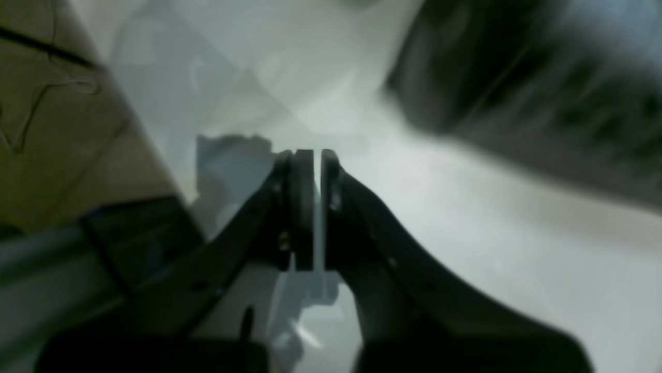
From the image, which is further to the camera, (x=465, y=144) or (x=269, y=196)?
(x=465, y=144)

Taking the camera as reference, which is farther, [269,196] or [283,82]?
[283,82]

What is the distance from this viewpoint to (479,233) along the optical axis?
14.6 centimetres

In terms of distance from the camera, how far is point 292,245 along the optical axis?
98 mm

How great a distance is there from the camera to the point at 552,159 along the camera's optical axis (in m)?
0.139

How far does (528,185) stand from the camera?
14.1cm

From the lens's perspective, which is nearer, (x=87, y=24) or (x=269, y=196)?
(x=269, y=196)

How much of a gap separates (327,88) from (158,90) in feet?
0.279

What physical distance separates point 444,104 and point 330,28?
6.5cm

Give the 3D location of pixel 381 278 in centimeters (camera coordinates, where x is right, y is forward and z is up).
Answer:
(1.1, 6.5, -2.1)

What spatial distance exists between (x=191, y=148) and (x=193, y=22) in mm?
60

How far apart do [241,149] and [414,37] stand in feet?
0.327

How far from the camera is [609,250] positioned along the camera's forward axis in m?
0.144

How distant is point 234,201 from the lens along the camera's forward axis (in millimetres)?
149

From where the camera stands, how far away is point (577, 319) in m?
0.151

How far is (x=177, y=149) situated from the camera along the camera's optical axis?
0.146 m

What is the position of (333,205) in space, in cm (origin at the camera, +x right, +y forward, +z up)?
(0.0, 9.2, -0.6)

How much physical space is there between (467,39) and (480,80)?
20 millimetres

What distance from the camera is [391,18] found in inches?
5.17

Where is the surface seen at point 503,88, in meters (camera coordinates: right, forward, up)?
(0.082, 0.135, 0.047)
